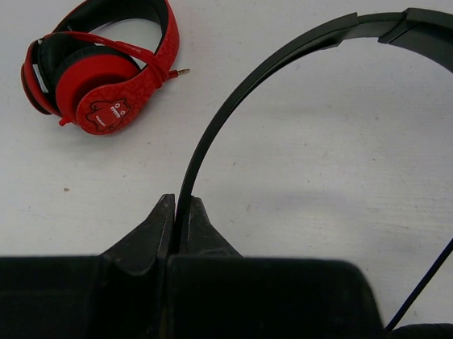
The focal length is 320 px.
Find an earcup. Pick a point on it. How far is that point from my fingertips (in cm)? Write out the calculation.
Where the fingertips would meet: pixel (183, 204), depth: about 14.9 cm
Earcup: pixel (92, 67), depth: about 28.2 cm
Forward = object depth - fingertip depth = 28.2 - 14.9 = 13.3 cm
Right of the fingertips: about -8.6 cm
Down from the fingertips: about -10.8 cm
Distance = sqrt(forward^2 + right^2 + down^2) = sqrt(13.3^2 + (-8.6)^2 + (-10.8)^2) = 19.2 cm
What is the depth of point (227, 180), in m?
0.30
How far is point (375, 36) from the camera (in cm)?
11.6
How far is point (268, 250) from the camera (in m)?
0.27
